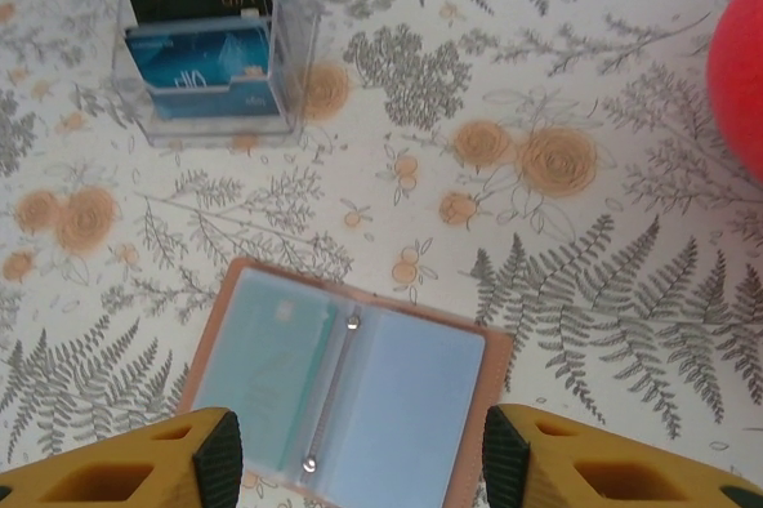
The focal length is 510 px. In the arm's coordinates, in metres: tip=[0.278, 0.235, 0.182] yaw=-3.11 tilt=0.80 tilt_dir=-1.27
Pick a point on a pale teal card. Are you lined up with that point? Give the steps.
Pale teal card: pixel (270, 370)
Where the gripper would land, going straight down: (449, 416)
Gap right in the image ≈ -0.089 m
Gap up in the image ≈ 0.022 m
Image right, in the arm's axes = (cos(yaw), sin(yaw)) = (cos(-3.11), sin(-3.11)) = (-1.000, -0.032)
Image up, in the arm's axes = (-sin(yaw), cos(yaw)) = (0.032, -1.000)
Move = gap right * image right + gap up * image up = -0.089 * (-1.000, -0.032) + 0.022 * (0.032, -1.000) = (0.090, -0.019) m
New position = tip + move = (0.278, 0.235) + (0.090, -0.019) = (0.368, 0.216) m
Length of the move = sqrt(0.090^2 + (-0.019)^2) = 0.092 m
Lined up (within 0.02 m)? 0.092 >= 0.02, so no
